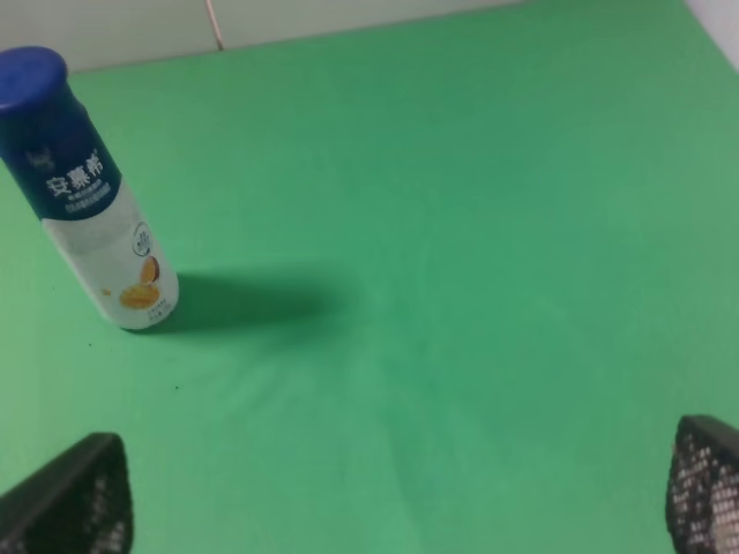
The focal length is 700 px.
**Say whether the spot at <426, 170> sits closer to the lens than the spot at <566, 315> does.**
no

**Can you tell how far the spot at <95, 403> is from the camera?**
418 mm

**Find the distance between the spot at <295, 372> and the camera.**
420 mm

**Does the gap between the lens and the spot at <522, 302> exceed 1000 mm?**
no

